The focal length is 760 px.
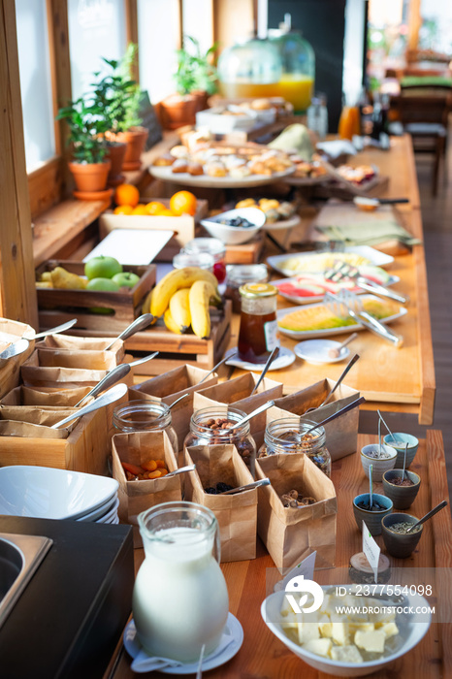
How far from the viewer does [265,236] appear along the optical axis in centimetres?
269

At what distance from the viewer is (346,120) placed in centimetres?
459

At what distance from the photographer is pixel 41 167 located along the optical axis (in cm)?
232

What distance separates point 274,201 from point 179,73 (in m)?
1.84

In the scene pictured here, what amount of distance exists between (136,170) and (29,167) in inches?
28.8

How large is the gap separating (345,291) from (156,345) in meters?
0.53

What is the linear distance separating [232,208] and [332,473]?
1617 mm

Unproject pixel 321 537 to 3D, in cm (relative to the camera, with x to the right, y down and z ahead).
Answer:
(14, 28, 108)

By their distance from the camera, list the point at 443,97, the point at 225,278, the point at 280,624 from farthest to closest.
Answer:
the point at 443,97
the point at 225,278
the point at 280,624

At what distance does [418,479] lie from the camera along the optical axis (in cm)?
125

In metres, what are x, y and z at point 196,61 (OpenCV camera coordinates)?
(-0.16, -1.55, 4.22)

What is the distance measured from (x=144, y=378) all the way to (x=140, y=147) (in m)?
1.47

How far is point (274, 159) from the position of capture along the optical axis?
2.77 m

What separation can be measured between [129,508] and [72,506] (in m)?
0.09

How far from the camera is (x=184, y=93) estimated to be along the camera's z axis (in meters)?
4.24

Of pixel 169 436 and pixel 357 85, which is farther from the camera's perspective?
pixel 357 85

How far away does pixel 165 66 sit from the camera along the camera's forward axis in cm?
427

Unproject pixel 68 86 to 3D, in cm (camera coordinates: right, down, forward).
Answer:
(-52, -83, 250)

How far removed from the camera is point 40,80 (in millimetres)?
2354

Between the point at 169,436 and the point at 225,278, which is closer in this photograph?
the point at 169,436

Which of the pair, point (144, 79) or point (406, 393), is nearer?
point (406, 393)

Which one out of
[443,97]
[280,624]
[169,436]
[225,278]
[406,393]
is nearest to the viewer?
[280,624]

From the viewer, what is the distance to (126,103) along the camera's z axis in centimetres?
308
